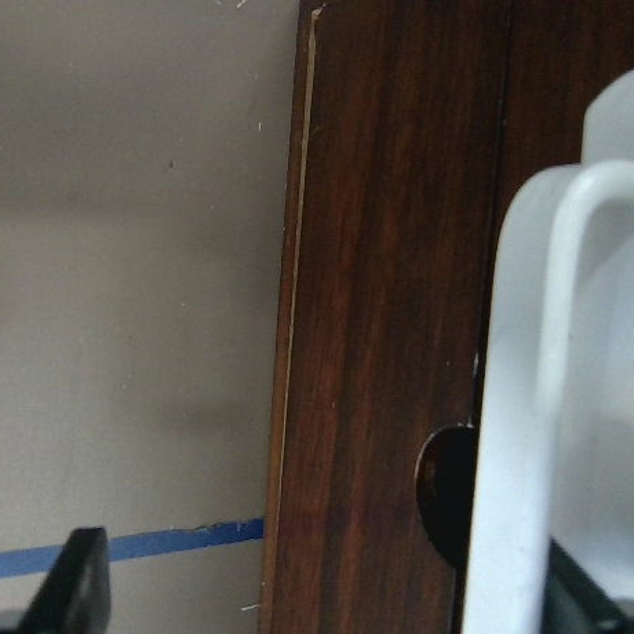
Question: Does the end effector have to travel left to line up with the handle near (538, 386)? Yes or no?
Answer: no

